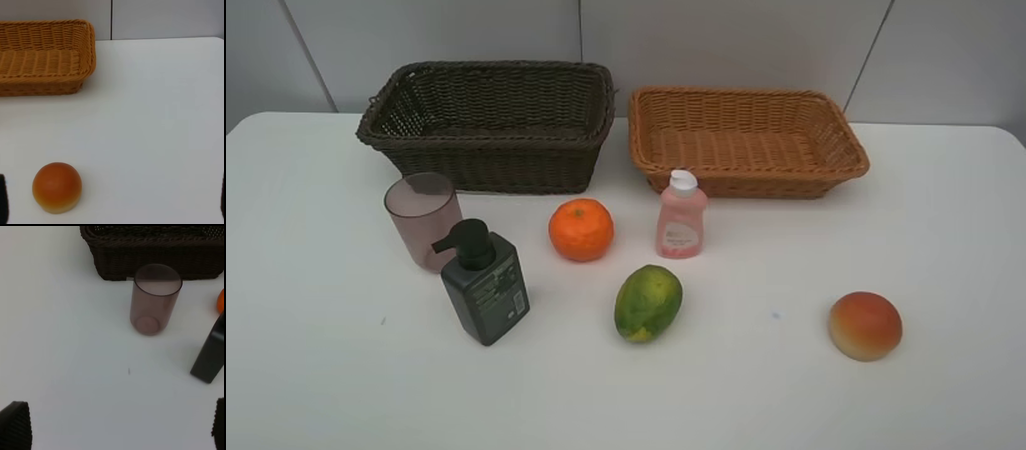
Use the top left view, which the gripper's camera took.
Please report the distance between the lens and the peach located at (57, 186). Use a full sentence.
The estimated depth of the peach located at (57, 186) from the camera is 36 cm.

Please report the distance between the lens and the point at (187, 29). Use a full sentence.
The estimated depth of the point at (187, 29) from the camera is 67 cm.

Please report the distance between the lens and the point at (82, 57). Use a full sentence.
The estimated depth of the point at (82, 57) from the camera is 59 cm.

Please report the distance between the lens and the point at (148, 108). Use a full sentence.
The estimated depth of the point at (148, 108) from the camera is 52 cm.

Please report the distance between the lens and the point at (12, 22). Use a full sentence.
The estimated depth of the point at (12, 22) from the camera is 59 cm.

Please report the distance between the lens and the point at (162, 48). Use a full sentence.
The estimated depth of the point at (162, 48) from the camera is 65 cm.

